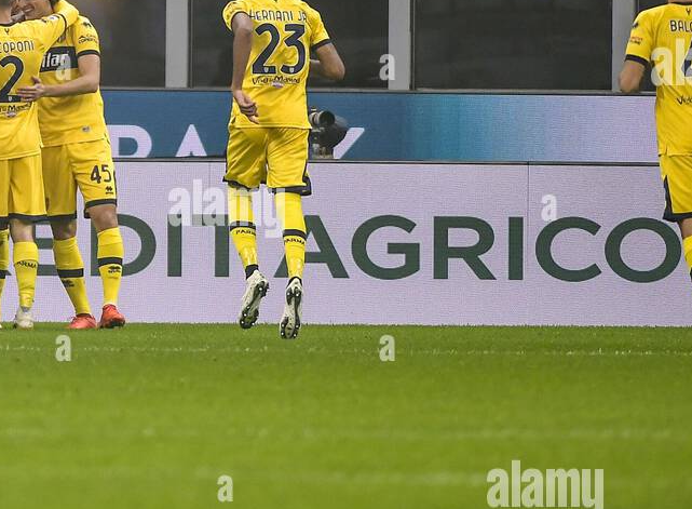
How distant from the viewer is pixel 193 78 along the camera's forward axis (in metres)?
15.8

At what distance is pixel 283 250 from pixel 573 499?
811 centimetres

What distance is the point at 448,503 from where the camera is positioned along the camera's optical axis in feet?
17.7

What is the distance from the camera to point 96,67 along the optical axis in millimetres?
12291

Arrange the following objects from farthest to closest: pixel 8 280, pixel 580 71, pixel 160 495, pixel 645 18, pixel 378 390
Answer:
pixel 580 71, pixel 8 280, pixel 645 18, pixel 378 390, pixel 160 495

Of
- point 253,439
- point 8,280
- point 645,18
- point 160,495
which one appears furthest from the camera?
point 8,280

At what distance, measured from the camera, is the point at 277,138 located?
11.7 metres

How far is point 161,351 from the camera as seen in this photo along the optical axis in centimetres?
1054

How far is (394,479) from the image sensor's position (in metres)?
5.79

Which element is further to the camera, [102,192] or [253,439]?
[102,192]

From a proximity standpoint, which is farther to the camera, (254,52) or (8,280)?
(8,280)

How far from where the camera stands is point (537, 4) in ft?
60.0

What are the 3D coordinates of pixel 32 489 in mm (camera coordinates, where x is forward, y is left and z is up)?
(5478, 765, -573)

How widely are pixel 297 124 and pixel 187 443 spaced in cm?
541

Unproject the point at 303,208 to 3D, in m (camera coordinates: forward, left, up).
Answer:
(14.08, 0.26, 0.29)

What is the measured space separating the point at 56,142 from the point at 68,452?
6.43 m

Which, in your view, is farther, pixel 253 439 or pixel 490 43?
pixel 490 43

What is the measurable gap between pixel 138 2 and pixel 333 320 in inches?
215

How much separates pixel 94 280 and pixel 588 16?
5.59 meters

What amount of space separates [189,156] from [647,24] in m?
4.55

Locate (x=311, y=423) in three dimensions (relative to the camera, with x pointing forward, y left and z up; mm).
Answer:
(7195, 110, -537)

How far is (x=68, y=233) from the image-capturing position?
41.3 feet

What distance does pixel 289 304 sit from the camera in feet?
37.2
